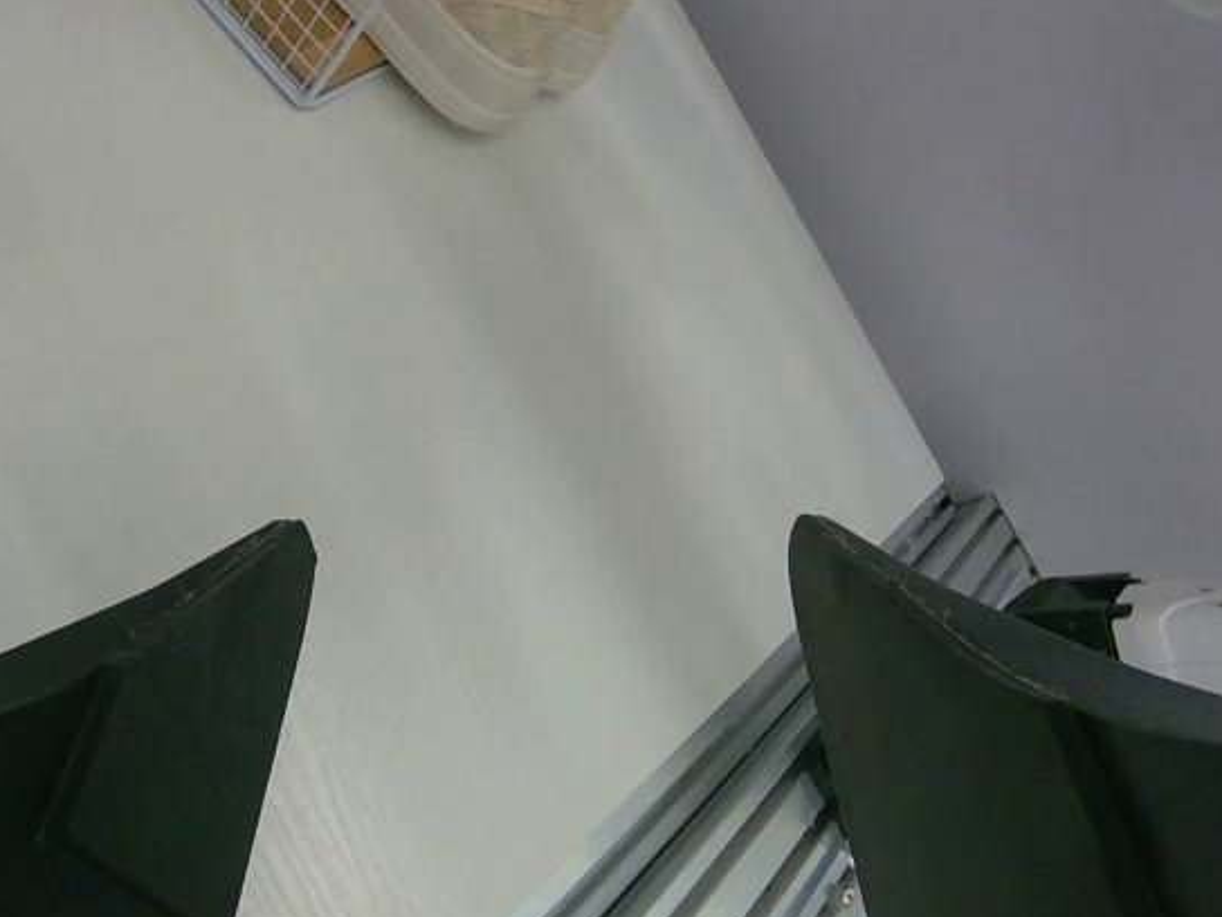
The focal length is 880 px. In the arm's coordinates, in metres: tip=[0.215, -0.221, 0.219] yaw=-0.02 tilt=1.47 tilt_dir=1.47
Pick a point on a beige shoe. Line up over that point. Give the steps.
Beige shoe: pixel (472, 21)
Where the gripper would land: (172, 751)
Offset right in the picture: about 0.044 m
Offset up in the picture: about 0.347 m
Picture right, in the arm's axes = (cos(yaw), sin(yaw)) = (cos(-0.02), sin(-0.02)) = (1.000, -0.020)
Picture up, in the arm's axes = (-sin(yaw), cos(yaw)) = (0.020, 1.000)
Move = offset right * picture right + offset up * picture up = 0.044 * (1.000, -0.020) + 0.347 * (0.020, 1.000) = (0.051, 0.346) m
Target = tip + move = (0.215, -0.221) + (0.051, 0.346) = (0.266, 0.125) m
Distance to move = sqrt(0.051^2 + 0.346^2) = 0.350 m
Lined up already (within 0.02 m)? 0.350 >= 0.02, so no
